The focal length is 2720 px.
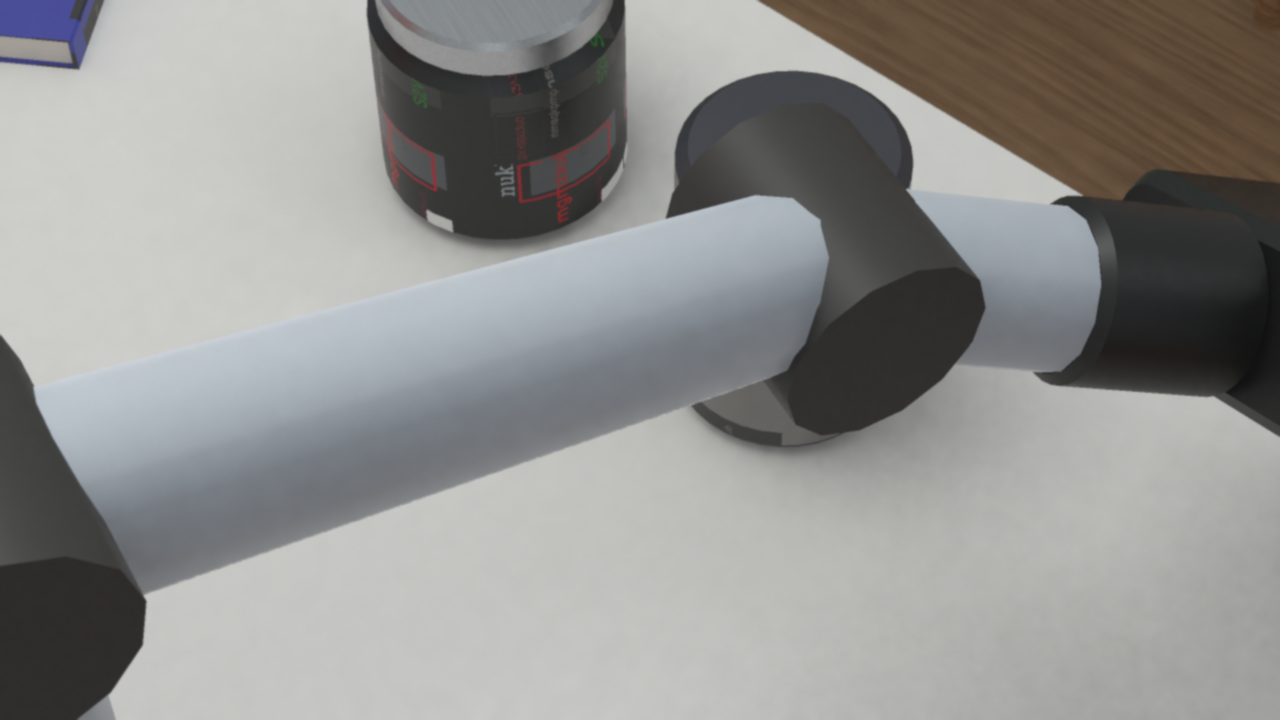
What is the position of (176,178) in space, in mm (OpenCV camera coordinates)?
(-167, -65, 982)

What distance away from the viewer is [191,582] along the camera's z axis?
2.871 ft

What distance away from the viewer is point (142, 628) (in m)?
0.50

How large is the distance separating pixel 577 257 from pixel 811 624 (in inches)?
10.85

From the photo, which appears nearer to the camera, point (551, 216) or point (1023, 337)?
point (1023, 337)

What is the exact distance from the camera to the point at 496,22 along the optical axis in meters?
0.89

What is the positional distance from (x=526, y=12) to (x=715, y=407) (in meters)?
0.14

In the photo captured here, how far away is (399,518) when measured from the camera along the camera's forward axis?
0.89m

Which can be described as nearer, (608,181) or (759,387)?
(759,387)

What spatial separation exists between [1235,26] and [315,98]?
3.960 ft

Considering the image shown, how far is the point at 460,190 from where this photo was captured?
938mm

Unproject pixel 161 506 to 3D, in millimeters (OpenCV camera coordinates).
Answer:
(-90, 28, 513)

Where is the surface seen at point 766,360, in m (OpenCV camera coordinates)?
(0.031, 0.000, 0.657)

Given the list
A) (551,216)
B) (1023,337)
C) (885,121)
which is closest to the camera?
(1023,337)

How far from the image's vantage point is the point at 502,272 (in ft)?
1.99

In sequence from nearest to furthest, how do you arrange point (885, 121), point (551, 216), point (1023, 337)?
point (1023, 337) < point (885, 121) < point (551, 216)

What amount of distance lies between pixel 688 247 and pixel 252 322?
1.095 ft

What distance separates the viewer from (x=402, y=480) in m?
0.56

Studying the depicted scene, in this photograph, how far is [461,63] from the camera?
892 millimetres

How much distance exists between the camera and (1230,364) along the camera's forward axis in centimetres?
72.9

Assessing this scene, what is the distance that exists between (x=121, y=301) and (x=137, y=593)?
0.47m

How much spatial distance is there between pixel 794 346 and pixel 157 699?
286 mm
